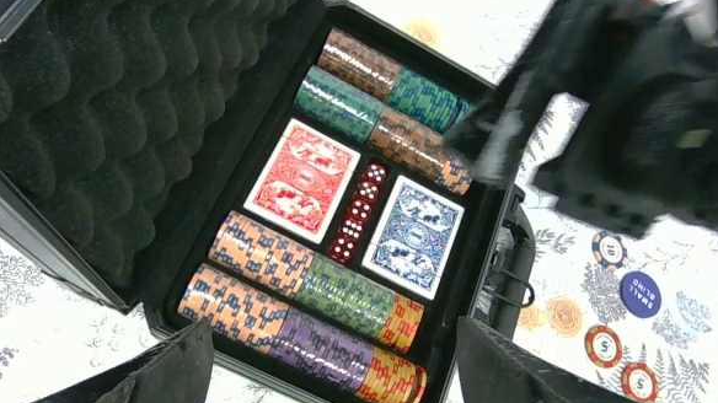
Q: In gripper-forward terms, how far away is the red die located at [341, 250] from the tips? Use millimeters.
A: About 175 millimeters
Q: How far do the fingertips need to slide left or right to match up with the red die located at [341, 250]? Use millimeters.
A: Right: 4 millimeters
